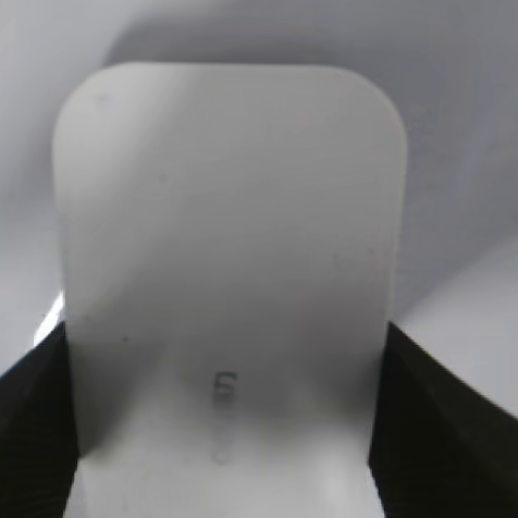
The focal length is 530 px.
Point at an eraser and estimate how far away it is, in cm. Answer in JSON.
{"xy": [225, 251], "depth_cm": 10.0}
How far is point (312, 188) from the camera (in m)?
0.098
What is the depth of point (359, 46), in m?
0.124
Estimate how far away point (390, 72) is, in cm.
12.5
